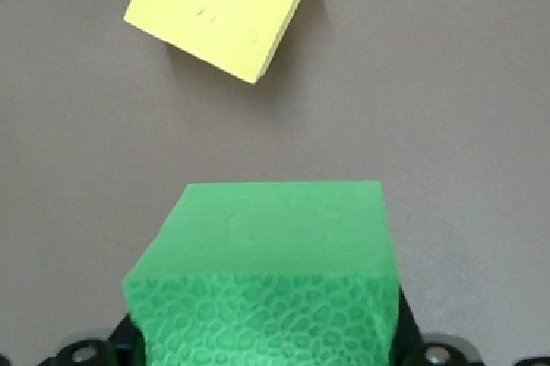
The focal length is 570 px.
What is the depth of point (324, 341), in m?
0.117
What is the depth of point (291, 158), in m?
0.310
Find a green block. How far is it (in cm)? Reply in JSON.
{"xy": [264, 292], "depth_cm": 11.7}
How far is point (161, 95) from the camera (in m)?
0.306
